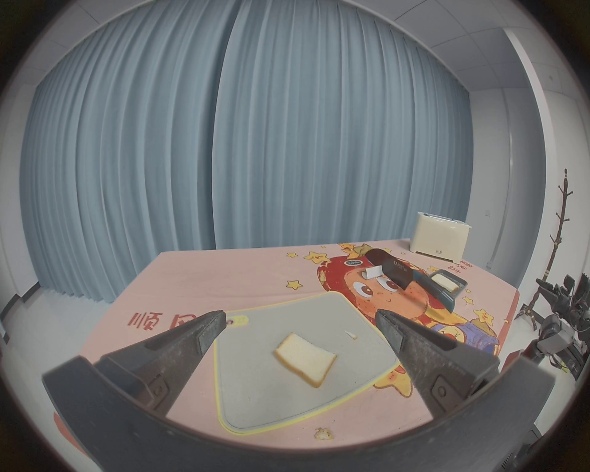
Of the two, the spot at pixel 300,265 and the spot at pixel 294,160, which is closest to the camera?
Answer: the spot at pixel 300,265
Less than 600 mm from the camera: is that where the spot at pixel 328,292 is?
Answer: yes
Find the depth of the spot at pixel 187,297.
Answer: 286 mm
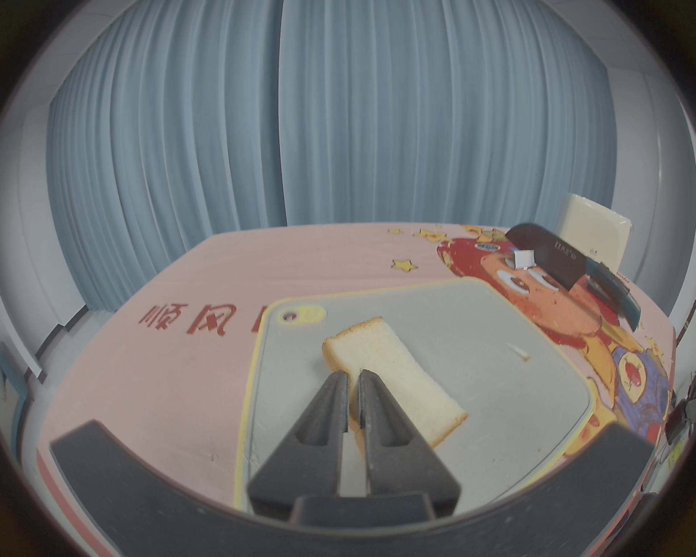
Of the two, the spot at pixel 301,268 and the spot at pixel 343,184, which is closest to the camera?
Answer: the spot at pixel 301,268
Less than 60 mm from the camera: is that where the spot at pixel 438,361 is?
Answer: no
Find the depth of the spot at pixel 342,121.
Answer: 709 mm
